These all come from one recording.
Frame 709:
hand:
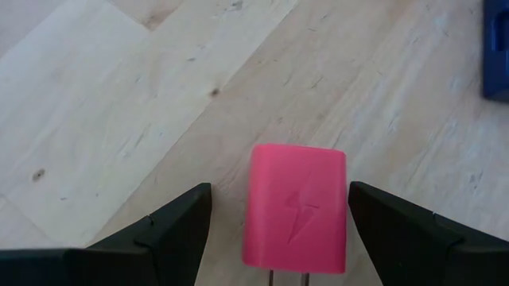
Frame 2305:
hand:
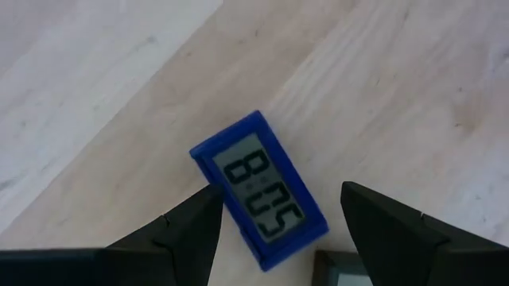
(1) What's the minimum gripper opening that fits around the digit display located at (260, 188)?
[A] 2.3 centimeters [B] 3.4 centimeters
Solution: [B] 3.4 centimeters
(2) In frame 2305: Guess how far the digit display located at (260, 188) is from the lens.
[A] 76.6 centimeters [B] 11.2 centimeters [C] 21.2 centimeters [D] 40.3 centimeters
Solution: [B] 11.2 centimeters
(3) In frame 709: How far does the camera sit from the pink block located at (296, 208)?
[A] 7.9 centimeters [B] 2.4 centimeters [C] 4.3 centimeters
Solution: [A] 7.9 centimeters
